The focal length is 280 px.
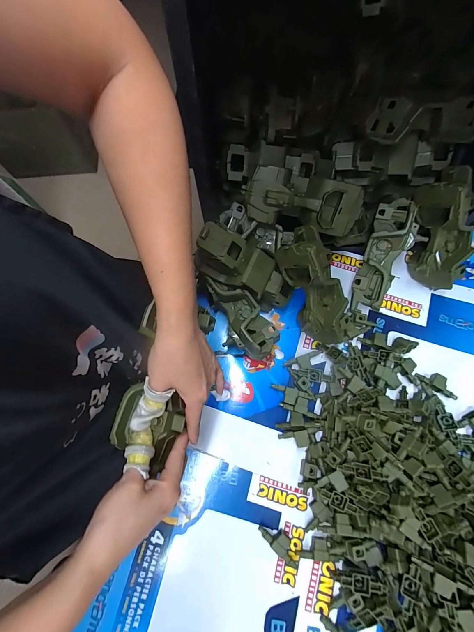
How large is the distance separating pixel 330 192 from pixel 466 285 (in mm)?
314

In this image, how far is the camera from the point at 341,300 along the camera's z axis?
429 millimetres

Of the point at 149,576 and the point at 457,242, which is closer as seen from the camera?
the point at 149,576

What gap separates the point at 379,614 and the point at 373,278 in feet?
1.464

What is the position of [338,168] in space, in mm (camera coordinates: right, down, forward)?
(169, -247, 463)

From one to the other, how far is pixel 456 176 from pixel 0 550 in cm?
64.3

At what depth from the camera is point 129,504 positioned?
0.234 meters

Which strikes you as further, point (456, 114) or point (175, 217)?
point (456, 114)

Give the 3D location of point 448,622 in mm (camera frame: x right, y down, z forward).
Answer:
(262, 379, 342)

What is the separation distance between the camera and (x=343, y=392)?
1.428 ft

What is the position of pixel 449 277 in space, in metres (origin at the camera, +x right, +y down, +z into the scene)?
(0.340, -0.061, 0.442)

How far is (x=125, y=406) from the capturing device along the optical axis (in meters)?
0.286

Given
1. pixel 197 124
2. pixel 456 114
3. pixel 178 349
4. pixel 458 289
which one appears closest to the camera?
pixel 178 349

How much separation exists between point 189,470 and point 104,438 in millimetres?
207

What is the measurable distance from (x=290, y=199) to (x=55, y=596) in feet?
1.558

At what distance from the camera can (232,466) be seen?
43.0 cm

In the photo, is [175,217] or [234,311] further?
[234,311]

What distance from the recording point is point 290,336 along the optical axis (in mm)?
494

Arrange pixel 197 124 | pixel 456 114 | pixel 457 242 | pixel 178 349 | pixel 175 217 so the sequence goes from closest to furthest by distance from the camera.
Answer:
pixel 175 217, pixel 178 349, pixel 197 124, pixel 456 114, pixel 457 242

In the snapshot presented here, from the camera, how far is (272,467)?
42.5 cm

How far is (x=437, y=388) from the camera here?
44.4 cm

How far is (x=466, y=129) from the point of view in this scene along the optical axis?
38.7 cm

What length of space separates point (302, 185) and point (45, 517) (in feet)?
1.656
